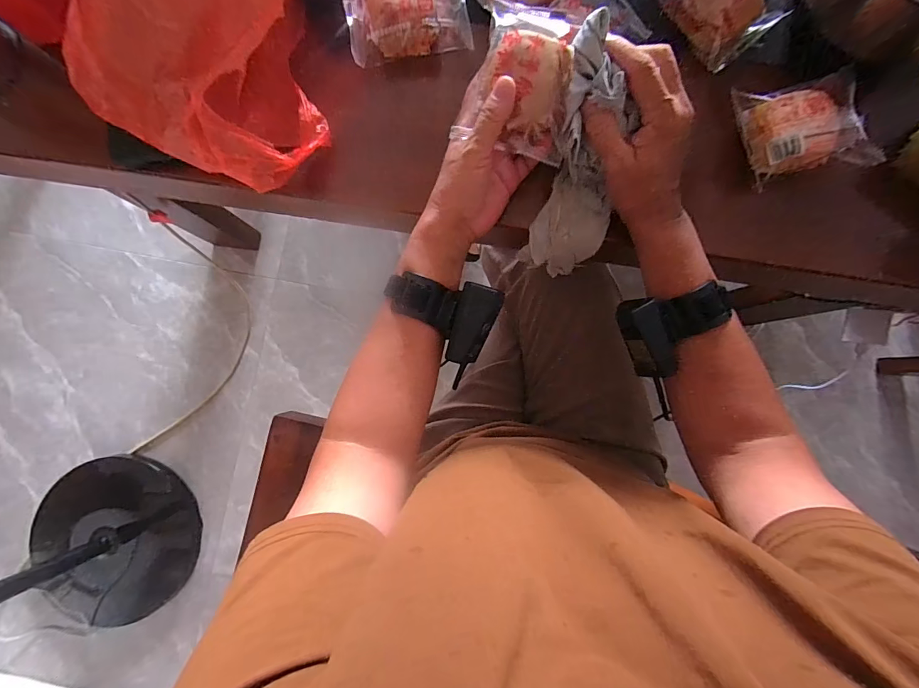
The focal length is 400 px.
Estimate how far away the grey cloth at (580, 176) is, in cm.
35.0
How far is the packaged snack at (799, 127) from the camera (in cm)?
35.0
